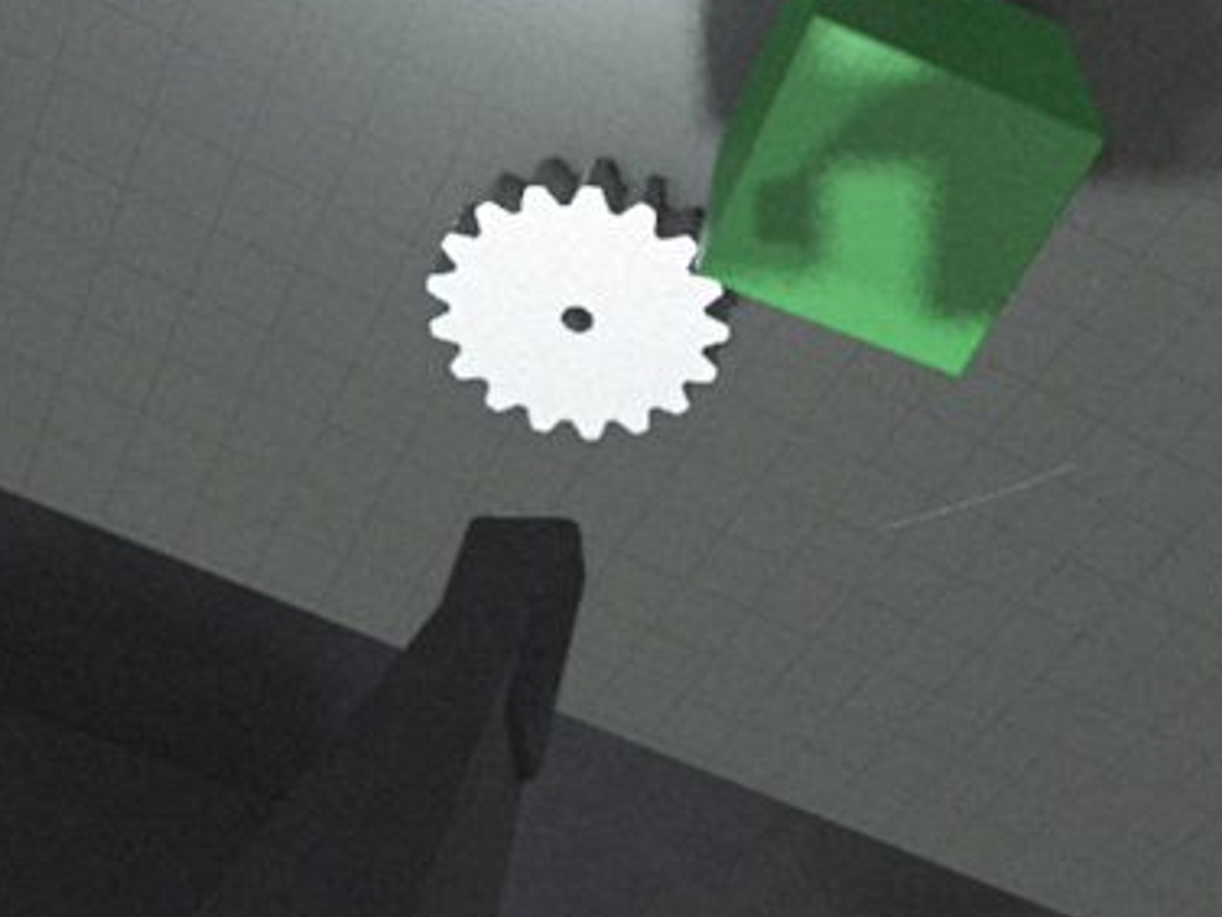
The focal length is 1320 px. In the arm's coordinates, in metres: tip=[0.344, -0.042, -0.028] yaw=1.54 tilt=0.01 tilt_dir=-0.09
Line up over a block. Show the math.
Block: pixel (895, 151)
Where the gripper would land: (887, 223)
Error right in the image ≈ 0.002 m
Error up in the image ≈ 0.011 m
Image right, in the arm's axes = (cos(yaw), sin(yaw)) = (cos(1.54), sin(1.54)) = (0.031, 1.000)
Image up, in the arm's axes = (-sin(yaw), cos(yaw)) = (-1.000, 0.031)
Move = error right × image right + error up × image up = 0.002 × (0.031, 1.000) + 0.011 × (-1.000, 0.031) = (-0.011, 0.002) m
Target = tip + move = (0.344, -0.042) + (-0.011, 0.002) = (0.333, -0.040) m
Length of the move = √((-0.011)² + 0.002²) = 0.011 m
Already lined up (within 0.02 m)? 0.011 < 0.02, so yes
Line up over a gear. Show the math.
Gear: pixel (544, 291)
Where the gripper would land: (887, 223)
Error right in the image ≈ -0.055 m
Error up in the image ≈ -0.031 m
Image right, in the arm's axes = (cos(yaw), sin(yaw)) = (cos(1.54), sin(1.54)) = (0.031, 1.000)
Image up, in the arm's axes = (-sin(yaw), cos(yaw)) = (-1.000, 0.031)
Move = error right × image right + error up × image up = -0.055 × (0.031, 1.000) + (-0.031) × (-1.000, 0.031) = (0.029, -0.056) m
Target = tip + move = (0.344, -0.042) + (0.029, -0.056) = (0.373, -0.098) m
Length of the move = √(0.029² + (-0.056)²) = 0.063 m
Already lined up (within 0.02 m)? 0.063 ≥ 0.02, so no
